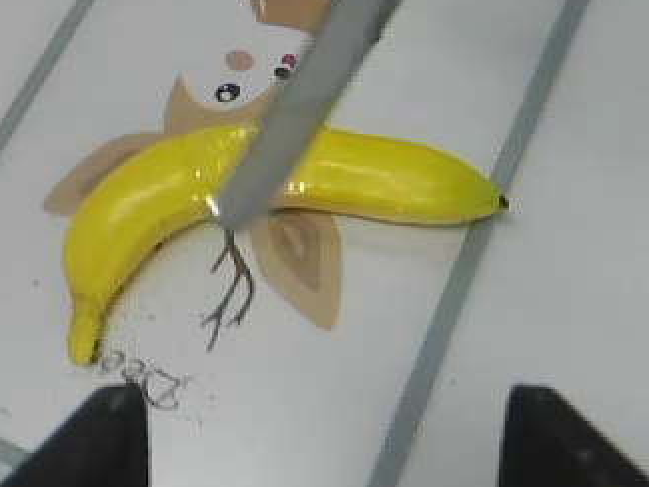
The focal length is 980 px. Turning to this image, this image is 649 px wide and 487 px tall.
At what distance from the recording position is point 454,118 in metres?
0.44

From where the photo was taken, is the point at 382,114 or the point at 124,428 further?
the point at 382,114

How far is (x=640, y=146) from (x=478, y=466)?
0.512ft

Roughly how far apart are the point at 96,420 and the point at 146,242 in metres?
0.30

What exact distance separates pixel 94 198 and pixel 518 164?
0.18 meters

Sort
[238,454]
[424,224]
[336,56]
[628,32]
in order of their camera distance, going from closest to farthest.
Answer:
1. [336,56]
2. [238,454]
3. [424,224]
4. [628,32]

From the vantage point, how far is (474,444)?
1.293 ft

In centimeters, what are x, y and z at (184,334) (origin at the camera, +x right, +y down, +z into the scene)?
(-5.9, 3.8, 41.0)

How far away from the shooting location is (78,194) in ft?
1.43

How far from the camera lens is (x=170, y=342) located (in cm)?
41.0

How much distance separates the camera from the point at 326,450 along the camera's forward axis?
39.2 cm

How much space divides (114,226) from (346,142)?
101 millimetres

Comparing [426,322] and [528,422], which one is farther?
[426,322]

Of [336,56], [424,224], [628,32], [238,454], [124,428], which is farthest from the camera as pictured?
[628,32]

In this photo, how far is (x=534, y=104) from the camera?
438 mm

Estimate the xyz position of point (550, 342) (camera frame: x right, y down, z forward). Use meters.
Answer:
(0.092, 0.040, 0.405)

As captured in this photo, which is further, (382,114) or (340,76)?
(382,114)

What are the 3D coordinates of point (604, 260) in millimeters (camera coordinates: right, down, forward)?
(117, 7, 415)

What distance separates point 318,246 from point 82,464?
325 millimetres

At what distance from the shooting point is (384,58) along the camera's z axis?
0.45 meters

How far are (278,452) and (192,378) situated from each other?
1.84 inches

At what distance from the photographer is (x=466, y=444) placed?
15.52 inches

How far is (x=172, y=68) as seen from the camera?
0.45 m
